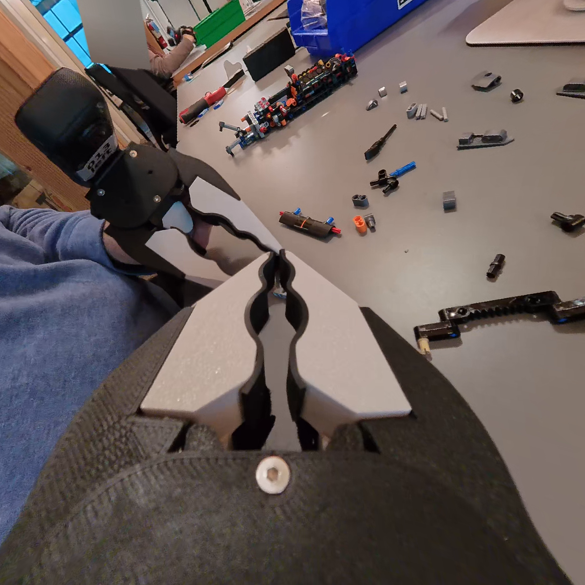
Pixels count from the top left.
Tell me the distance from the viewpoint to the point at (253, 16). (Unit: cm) 147.6
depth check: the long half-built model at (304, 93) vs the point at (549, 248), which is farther long half-built model at (304, 93)
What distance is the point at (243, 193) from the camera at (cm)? 39.3
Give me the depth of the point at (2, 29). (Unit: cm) 48.3
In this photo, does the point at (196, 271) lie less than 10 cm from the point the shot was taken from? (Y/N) N
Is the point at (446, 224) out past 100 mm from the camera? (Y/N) Y
